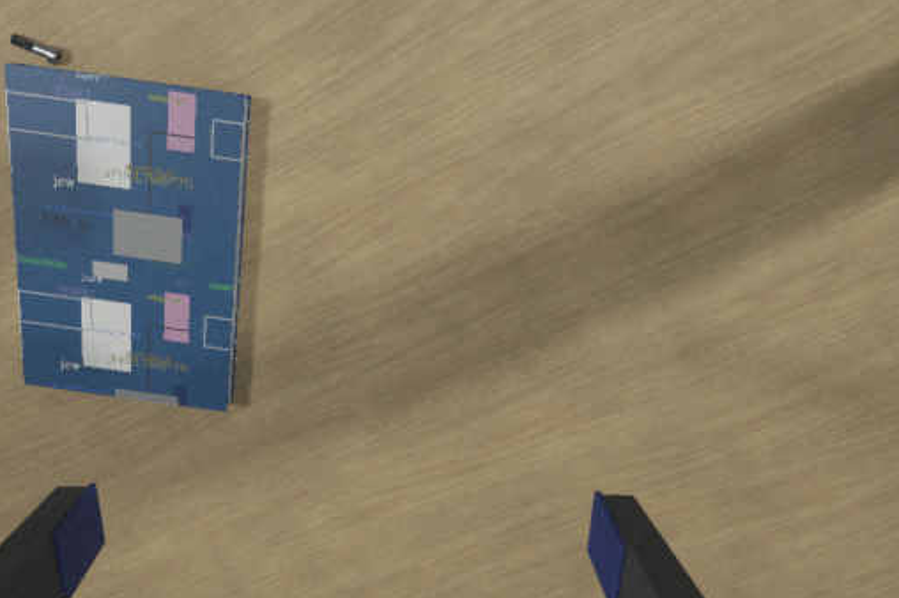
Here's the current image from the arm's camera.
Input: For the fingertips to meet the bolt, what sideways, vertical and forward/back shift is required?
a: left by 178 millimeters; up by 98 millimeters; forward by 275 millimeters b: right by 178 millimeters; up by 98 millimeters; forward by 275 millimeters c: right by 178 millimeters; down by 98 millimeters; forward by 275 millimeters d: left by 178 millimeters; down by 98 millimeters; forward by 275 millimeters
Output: a
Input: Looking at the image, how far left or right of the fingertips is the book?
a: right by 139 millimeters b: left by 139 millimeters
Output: b
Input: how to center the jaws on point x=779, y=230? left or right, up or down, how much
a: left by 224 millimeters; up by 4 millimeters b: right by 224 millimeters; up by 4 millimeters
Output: b
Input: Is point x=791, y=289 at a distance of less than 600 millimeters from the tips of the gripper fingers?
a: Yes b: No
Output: a
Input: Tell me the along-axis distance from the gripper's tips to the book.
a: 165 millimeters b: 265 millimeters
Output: b
